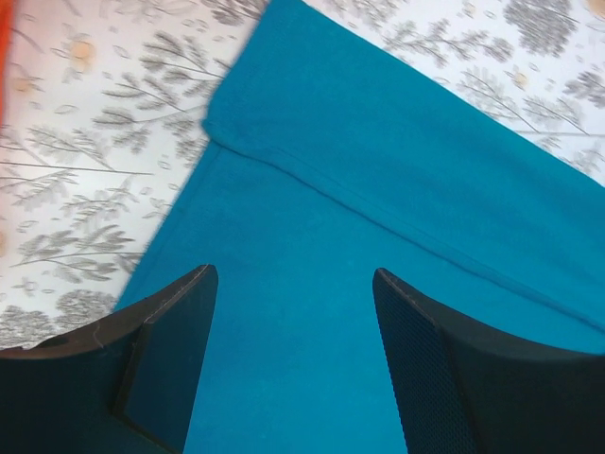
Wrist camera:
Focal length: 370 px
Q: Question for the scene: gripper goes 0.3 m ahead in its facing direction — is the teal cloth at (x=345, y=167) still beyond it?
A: nope
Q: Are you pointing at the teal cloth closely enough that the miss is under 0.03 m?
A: nope
